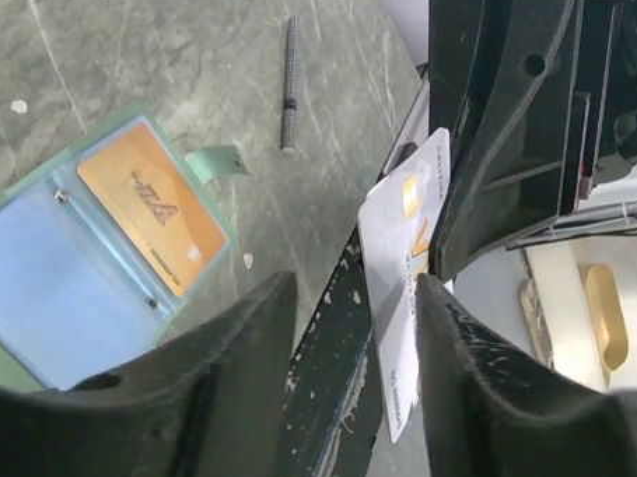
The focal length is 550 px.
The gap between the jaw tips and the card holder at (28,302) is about 0.178m.
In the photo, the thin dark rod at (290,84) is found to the left of the gripper.
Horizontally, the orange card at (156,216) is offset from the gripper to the left.
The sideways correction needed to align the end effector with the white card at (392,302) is 0.003m right.
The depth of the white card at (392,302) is 0.148m.
